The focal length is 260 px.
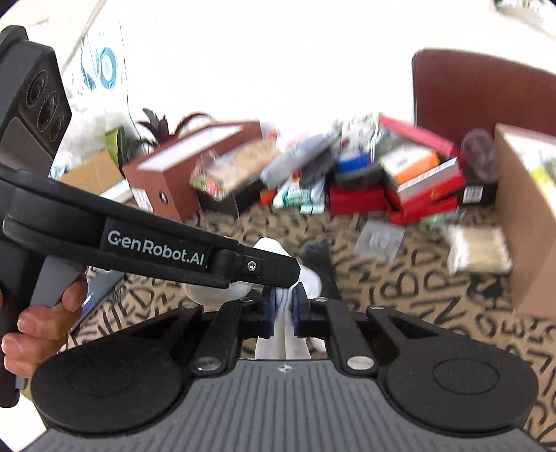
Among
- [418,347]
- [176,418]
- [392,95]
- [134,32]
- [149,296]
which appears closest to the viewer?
[176,418]

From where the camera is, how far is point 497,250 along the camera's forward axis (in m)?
0.23

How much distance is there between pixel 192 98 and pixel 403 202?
2.138 ft

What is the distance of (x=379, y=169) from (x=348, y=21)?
310mm

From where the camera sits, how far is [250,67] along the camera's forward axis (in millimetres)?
531

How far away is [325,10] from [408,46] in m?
0.17

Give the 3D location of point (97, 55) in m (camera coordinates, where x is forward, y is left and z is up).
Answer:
(0.748, 0.851, 0.770)

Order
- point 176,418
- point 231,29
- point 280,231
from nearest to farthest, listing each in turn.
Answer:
1. point 176,418
2. point 280,231
3. point 231,29

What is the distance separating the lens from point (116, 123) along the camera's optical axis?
889 millimetres

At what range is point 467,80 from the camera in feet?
1.03

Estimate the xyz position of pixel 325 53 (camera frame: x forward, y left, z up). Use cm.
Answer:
(43.4, -8.1, 34.6)

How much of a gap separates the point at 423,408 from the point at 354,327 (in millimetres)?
39

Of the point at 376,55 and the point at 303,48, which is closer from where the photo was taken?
the point at 376,55

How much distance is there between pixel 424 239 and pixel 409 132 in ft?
0.54

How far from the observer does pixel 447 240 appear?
29.6 centimetres

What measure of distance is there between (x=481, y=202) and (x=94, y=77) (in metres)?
1.50

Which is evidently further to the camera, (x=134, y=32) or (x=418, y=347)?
(x=134, y=32)

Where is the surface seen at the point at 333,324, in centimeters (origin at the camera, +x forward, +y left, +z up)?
(7.8, -1.5, -3.2)

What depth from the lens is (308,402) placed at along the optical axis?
0.04 metres

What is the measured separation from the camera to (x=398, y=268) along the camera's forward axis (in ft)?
0.93

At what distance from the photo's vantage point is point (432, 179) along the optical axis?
0.960 ft

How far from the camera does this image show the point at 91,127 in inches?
29.67

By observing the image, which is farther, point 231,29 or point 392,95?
point 231,29
